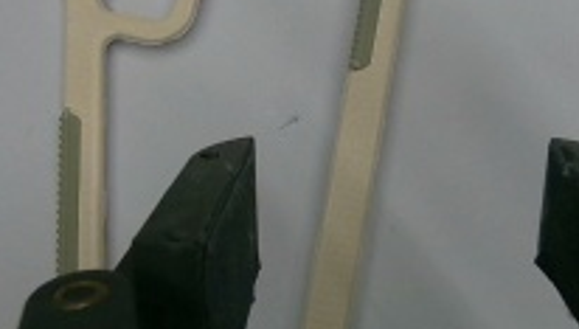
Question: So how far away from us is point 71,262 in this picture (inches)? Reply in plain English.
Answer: Point 71,262 sits 6.7in from the camera.

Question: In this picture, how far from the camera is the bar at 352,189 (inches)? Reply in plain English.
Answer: Measured from the camera, the bar at 352,189 is 6.8in away.

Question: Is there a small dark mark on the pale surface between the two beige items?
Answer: Yes, there is.

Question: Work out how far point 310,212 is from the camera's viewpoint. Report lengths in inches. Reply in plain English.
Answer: The scene depth at point 310,212 is 6.8in.

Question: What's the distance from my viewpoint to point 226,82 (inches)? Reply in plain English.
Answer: The camera sees point 226,82 at a depth of 7.0in.

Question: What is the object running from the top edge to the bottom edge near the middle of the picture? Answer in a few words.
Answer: A long beige strip with a grey-green toothed insert

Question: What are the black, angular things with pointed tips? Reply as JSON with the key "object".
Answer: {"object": "gripper fingers"}

